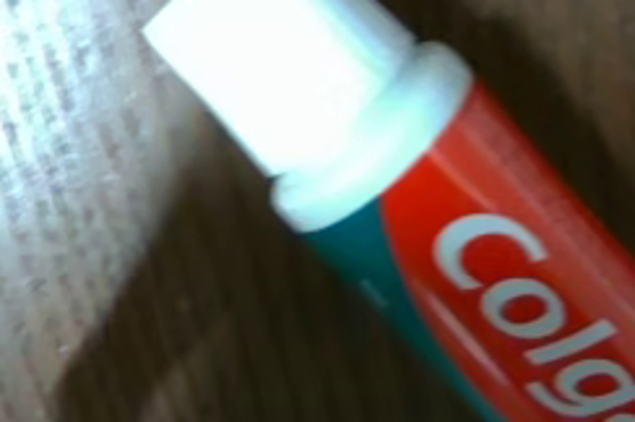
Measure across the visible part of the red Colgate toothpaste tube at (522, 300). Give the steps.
True size ≈ 2.1 cm
Endpoints: (446, 374), (600, 225)
Apparent size = √((600 − 446)² + (374 − 225)²) = 214 px
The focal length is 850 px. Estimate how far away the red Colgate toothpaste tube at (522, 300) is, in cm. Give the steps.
Depth = focal length × true size / apparent size = 850 × 2.1 / 214 = 8.3 cm
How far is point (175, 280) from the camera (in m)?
0.102
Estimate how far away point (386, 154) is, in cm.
7.5
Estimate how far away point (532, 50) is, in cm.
9.0
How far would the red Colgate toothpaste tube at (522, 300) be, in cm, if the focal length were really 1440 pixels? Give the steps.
Depth = focal length × true size / apparent size = 1440 × 2.1 / 214 = 14.1 cm
